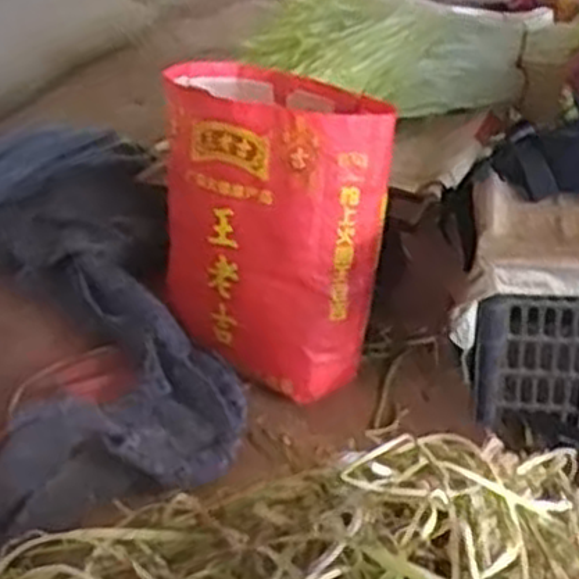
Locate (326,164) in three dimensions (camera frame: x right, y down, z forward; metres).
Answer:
(0.046, -0.152, 1.252)

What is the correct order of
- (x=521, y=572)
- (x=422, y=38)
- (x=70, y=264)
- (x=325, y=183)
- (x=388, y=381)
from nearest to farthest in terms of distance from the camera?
(x=521, y=572) < (x=325, y=183) < (x=388, y=381) < (x=70, y=264) < (x=422, y=38)

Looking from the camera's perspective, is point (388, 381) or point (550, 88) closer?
point (388, 381)

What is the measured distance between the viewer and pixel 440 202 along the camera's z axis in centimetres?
158.2

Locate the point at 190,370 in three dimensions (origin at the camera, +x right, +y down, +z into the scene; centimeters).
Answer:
(-13.5, 11.1, 140.1)

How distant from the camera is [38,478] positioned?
120.9 centimetres

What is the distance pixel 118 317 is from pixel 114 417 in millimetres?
245

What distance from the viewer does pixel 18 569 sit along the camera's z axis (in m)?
0.72

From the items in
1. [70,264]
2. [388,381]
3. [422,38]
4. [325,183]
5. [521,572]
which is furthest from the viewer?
[422,38]

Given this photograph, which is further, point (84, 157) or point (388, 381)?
point (84, 157)

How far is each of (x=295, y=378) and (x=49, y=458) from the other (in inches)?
13.79

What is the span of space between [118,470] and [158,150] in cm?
59.0

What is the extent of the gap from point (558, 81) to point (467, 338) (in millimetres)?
828

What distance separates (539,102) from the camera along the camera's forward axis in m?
1.84

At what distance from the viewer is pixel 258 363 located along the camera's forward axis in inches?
55.99

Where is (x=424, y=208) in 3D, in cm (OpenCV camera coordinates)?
(20.8, -12.4, 157.2)

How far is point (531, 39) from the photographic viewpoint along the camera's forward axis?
1.94m

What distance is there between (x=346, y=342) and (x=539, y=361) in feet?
0.88

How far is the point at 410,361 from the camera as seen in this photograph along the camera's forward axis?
146.3cm

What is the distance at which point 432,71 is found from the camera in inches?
71.32

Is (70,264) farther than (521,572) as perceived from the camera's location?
Yes

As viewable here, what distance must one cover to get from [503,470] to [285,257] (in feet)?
2.07

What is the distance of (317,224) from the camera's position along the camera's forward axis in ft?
4.25
